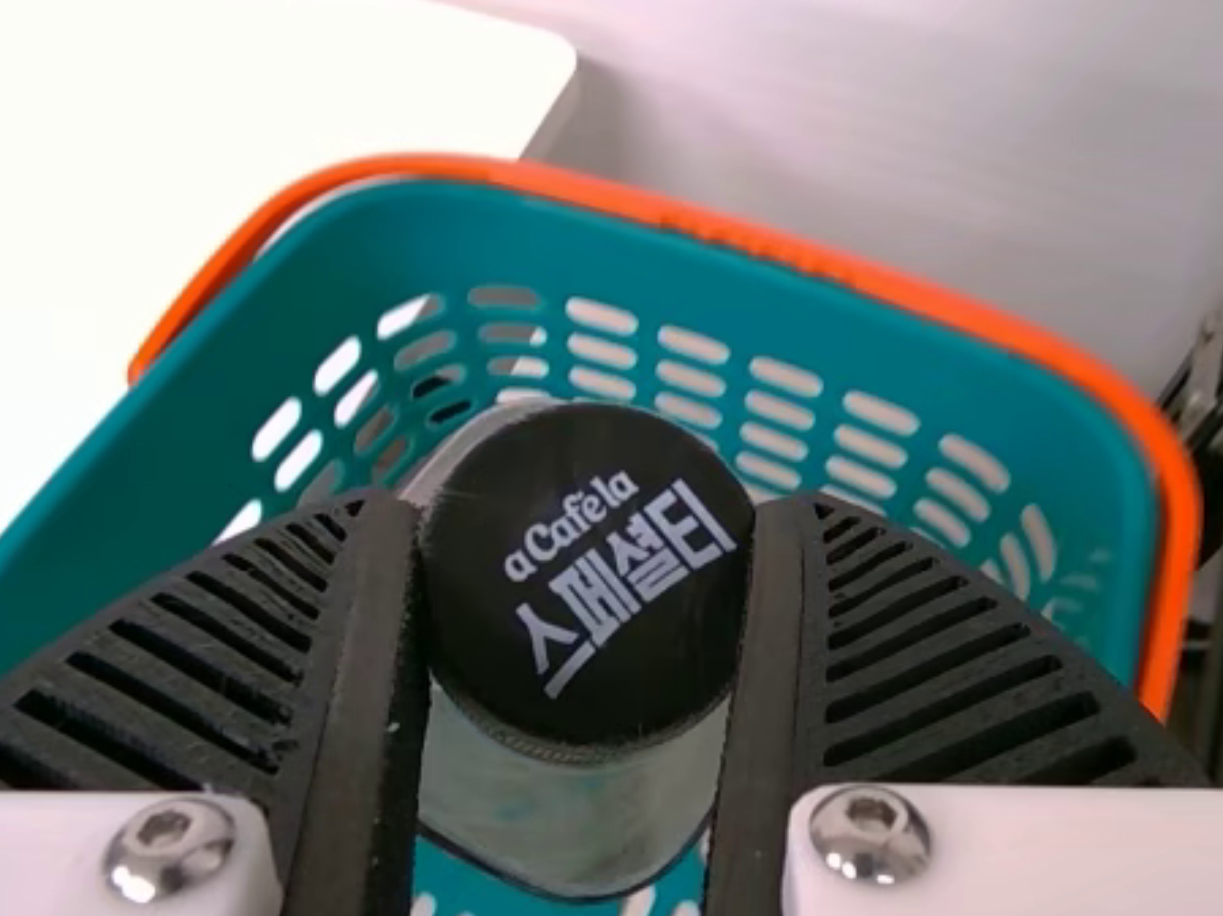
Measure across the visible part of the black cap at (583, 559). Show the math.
Actual size ≈ 3.9 cm
Endpoints: (560, 756), (601, 405)
Size in the image = √((601 − 560)² + (756 − 405)²) = 353 px
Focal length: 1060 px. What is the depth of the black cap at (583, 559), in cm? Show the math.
Distance = focal length × actual size ÷ size in the image = 1060 × 3.9 ÷ 353 = 11.7 cm
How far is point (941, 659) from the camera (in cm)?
9.4
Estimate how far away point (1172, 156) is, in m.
0.586
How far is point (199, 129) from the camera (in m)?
0.579
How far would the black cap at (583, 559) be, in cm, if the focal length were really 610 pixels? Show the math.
Distance = focal length × actual size ÷ size in the image = 610 × 3.9 ÷ 353 = 6.7 cm
